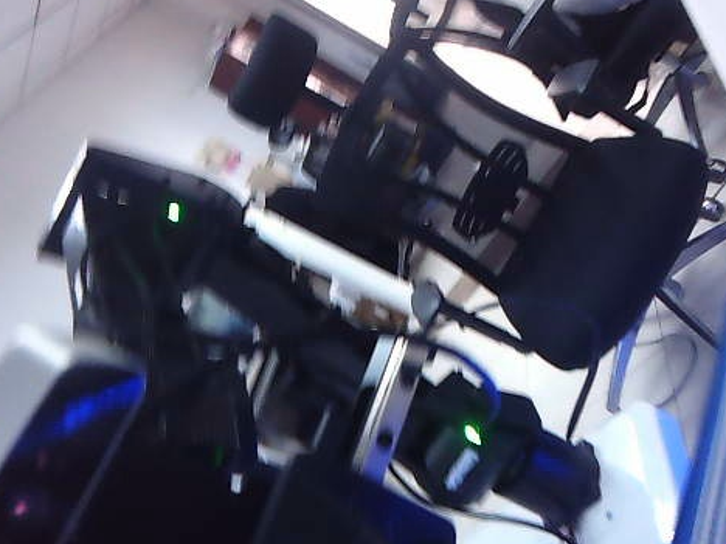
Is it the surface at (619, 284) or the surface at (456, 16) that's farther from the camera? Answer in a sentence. The surface at (456, 16) sits farther back.
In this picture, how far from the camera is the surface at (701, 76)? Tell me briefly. About 2.04 meters.
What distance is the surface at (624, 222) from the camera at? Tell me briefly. Close to 1.37 meters.
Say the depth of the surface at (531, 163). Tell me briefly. About 1.80 meters from the camera.
